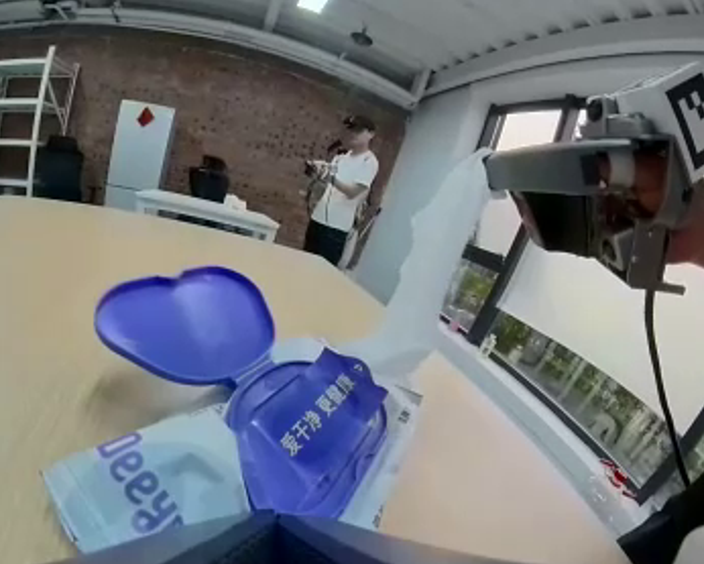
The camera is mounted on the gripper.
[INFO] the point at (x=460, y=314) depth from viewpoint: 119 in.
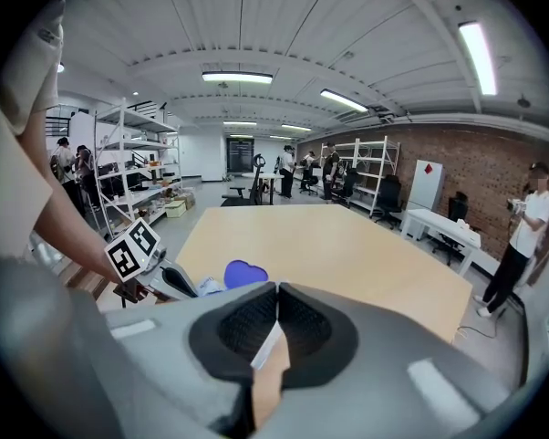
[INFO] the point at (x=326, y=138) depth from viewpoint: 211 in.
